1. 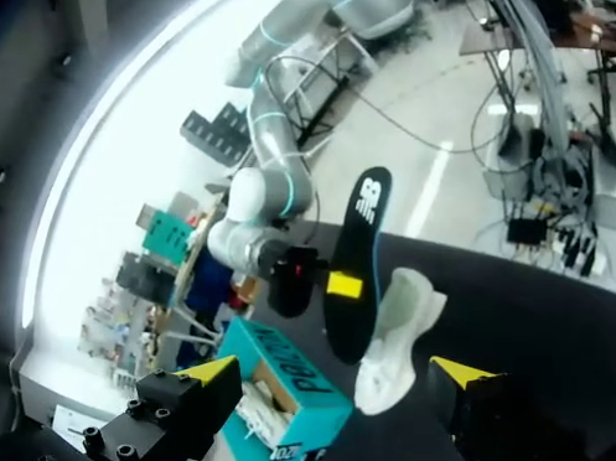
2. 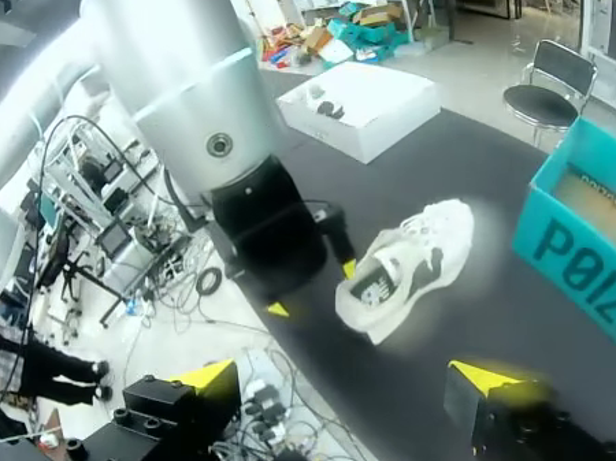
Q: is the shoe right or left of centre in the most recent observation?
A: Right.
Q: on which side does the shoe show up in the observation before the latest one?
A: Right.
